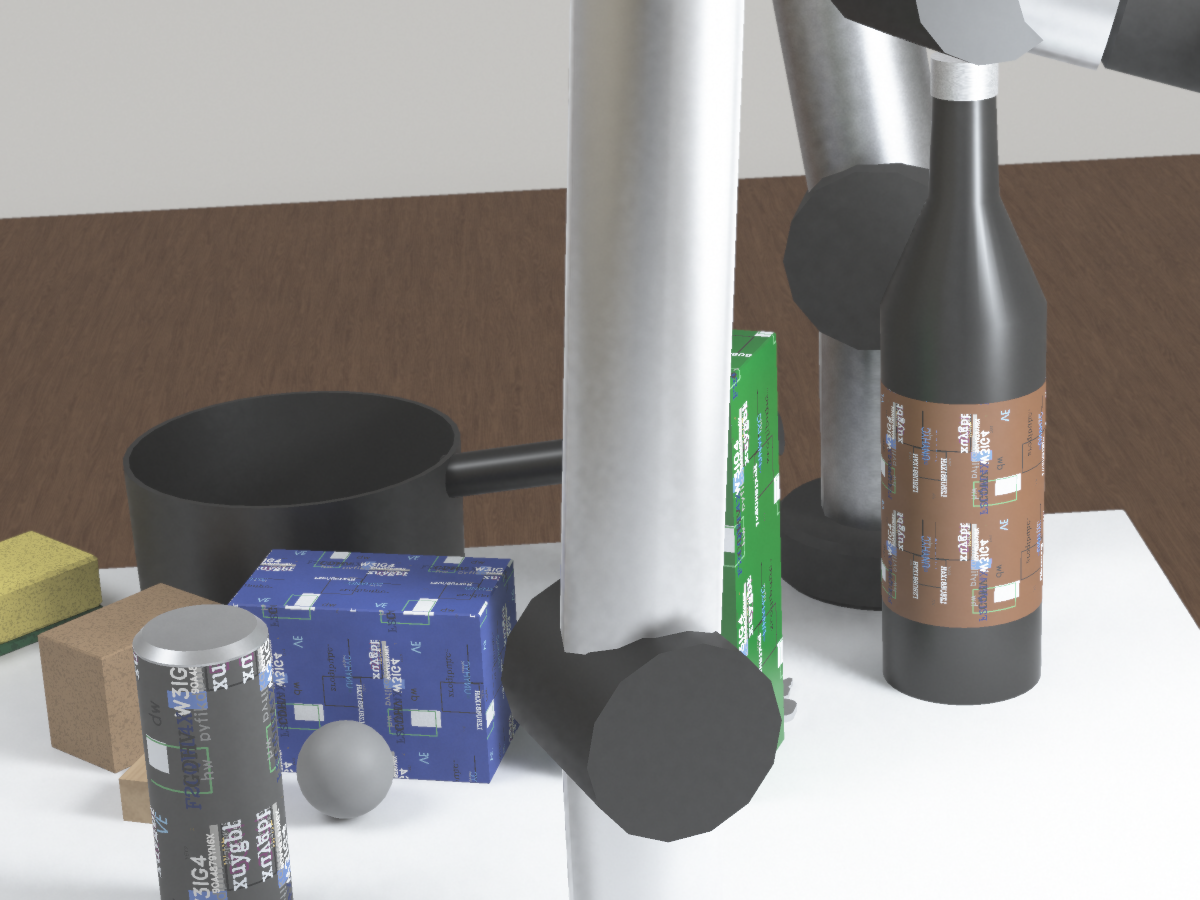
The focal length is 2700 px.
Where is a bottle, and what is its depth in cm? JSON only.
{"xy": [962, 423], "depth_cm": 122.2}
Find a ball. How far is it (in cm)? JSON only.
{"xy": [345, 769], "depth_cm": 116.7}
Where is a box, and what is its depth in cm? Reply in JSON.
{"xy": [391, 654], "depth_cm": 120.2}
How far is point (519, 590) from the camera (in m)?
1.421
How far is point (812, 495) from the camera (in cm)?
143.6
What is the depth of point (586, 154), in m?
0.888
